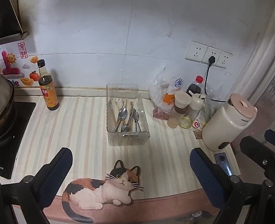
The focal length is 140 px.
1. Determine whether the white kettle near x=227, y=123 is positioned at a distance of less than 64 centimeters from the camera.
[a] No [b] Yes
[b]
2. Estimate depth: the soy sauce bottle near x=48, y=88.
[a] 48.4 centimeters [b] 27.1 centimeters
[a]
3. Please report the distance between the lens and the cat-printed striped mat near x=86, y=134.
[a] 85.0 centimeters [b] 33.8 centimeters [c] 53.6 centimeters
[c]
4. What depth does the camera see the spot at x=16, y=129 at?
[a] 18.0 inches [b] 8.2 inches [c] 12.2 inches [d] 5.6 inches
[a]
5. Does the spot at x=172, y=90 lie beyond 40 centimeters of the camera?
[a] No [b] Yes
[b]
